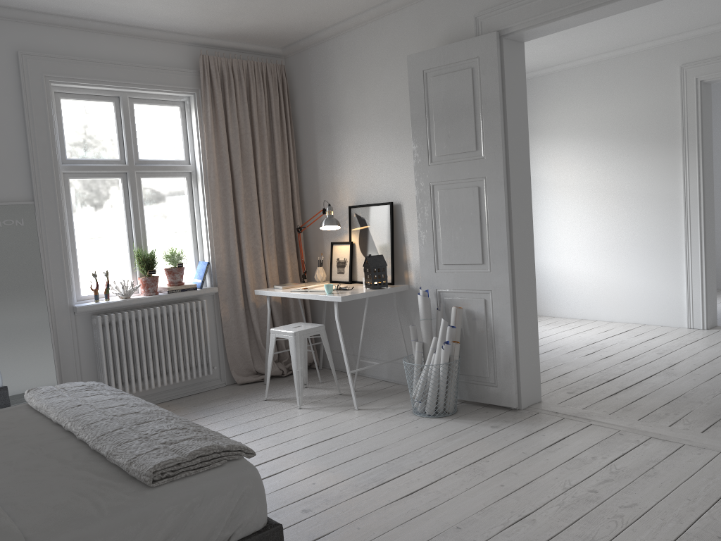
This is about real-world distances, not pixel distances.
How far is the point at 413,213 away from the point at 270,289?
1.29m

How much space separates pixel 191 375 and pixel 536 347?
2591mm

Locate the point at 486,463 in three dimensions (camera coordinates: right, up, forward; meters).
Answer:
(0.64, -1.00, 3.18)

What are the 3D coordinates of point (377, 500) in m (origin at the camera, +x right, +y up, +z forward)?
(0.08, -1.06, 2.86)

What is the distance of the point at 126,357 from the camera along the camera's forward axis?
4550 millimetres

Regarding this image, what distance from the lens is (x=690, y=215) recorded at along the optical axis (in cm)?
596

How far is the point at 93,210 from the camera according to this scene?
455 centimetres

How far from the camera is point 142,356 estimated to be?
455 centimetres

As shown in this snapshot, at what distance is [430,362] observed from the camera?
13.3ft

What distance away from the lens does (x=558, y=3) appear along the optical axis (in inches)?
137

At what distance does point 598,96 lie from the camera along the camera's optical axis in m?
6.52

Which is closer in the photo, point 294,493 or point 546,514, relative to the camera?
point 546,514

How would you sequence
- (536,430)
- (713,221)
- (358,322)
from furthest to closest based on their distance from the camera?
(713,221)
(358,322)
(536,430)

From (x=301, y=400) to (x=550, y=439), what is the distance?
5.65 feet

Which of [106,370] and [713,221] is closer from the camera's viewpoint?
[106,370]

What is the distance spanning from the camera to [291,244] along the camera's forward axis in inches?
212

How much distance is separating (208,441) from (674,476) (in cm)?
215

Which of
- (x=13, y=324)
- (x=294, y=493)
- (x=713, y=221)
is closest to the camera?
(x=294, y=493)

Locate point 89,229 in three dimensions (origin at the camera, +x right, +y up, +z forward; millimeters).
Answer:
(-1970, 278, 4532)

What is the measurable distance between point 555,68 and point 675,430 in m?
4.55

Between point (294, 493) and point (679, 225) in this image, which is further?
point (679, 225)

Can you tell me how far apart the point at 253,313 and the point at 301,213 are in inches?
40.5

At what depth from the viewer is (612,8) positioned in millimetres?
3376
